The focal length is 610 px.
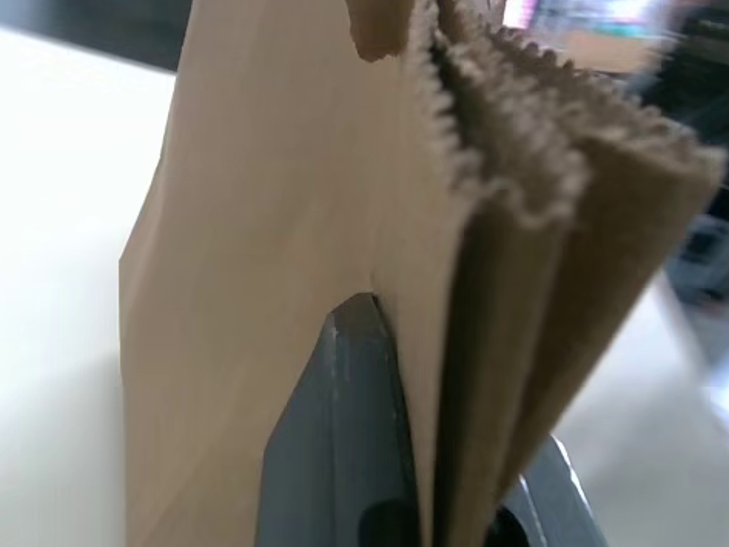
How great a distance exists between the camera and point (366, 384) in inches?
2.57

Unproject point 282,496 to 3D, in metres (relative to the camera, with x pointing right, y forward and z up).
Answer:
(-0.008, 0.061, -0.023)

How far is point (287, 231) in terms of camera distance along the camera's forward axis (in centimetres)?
11.1

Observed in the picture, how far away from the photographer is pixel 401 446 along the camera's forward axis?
0.062 m

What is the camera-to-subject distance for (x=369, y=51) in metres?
0.080

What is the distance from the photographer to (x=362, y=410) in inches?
2.46

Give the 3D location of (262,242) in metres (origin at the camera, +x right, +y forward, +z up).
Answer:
(-0.020, 0.118, 0.006)

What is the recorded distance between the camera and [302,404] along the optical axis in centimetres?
6.9

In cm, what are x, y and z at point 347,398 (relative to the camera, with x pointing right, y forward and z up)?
(-0.2, 6.4, -1.3)

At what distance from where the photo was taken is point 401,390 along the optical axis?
6.7cm

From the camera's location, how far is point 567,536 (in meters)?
0.061

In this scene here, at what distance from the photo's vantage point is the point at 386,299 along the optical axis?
8.1cm
